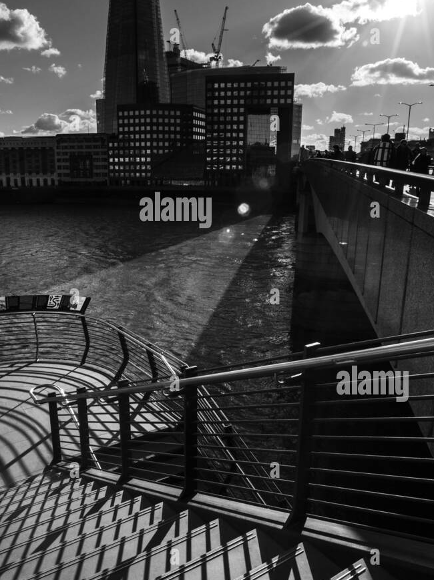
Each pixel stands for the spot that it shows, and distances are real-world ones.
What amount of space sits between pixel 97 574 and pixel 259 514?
3.82 feet

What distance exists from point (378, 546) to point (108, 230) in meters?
57.5

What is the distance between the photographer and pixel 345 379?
9.00ft

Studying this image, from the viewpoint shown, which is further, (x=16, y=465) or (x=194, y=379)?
(x=16, y=465)

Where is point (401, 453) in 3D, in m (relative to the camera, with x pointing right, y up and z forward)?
(4.41, -3.89, 11.97)

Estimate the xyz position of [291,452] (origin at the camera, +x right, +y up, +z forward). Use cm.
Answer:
(54, -120, 364)

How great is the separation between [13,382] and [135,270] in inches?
1057

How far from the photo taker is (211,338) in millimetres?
21090

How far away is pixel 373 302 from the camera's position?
10602mm

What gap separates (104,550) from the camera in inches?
137

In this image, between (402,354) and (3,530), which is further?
(3,530)

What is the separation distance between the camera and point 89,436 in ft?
21.3

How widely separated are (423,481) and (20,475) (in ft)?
18.1

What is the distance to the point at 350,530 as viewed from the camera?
2992 millimetres

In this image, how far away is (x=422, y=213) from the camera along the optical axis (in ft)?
21.5

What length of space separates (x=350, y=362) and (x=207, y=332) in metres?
19.5

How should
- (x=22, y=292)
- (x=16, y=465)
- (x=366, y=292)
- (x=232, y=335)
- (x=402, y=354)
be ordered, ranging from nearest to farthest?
(x=402, y=354)
(x=16, y=465)
(x=366, y=292)
(x=232, y=335)
(x=22, y=292)

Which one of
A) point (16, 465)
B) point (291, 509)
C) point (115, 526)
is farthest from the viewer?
point (16, 465)

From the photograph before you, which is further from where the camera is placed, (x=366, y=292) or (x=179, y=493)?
(x=366, y=292)

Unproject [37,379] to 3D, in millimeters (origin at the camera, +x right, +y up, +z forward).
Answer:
(-3621, -1775, 9051)

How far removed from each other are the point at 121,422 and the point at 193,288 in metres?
24.8

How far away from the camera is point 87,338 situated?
1006 centimetres

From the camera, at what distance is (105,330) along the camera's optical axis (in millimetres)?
19323
